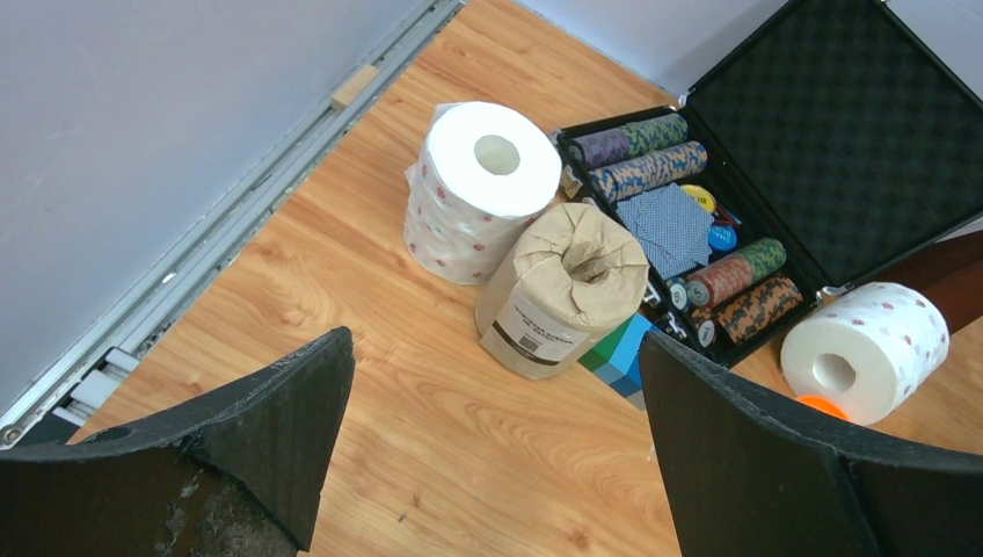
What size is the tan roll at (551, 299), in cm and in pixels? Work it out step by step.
Physical size ~ 14.9 cm
Opposite edges: (494, 357), (623, 227)
Size in the image = sqrt((623 - 494)**2 + (357 - 227)**2) = 183 px
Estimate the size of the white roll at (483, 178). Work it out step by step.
Physical size ~ 15.2 cm
Opposite edges: (438, 275), (515, 111)
Size in the image = sqrt((515 - 438)**2 + (275 - 111)**2) = 181 px
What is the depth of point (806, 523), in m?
0.070
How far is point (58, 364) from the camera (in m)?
0.368
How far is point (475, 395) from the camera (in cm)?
41.3
